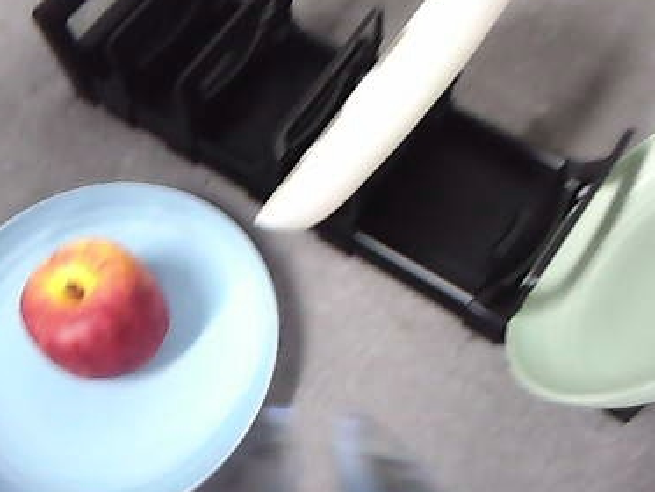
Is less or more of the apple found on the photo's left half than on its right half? More.
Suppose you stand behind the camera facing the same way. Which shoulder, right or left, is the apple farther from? Right.
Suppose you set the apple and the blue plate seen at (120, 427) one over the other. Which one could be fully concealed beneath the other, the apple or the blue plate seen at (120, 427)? The apple.
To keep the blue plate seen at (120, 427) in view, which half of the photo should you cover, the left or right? Right.
